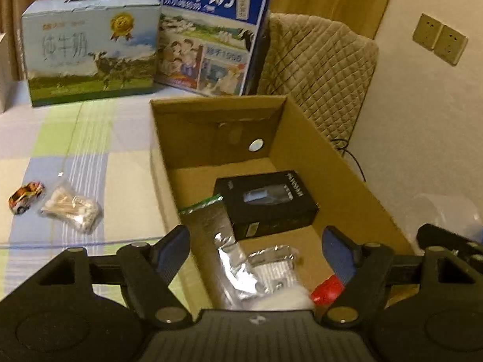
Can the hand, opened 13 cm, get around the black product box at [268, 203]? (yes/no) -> Yes
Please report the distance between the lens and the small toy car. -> The depth is 30.7 cm.
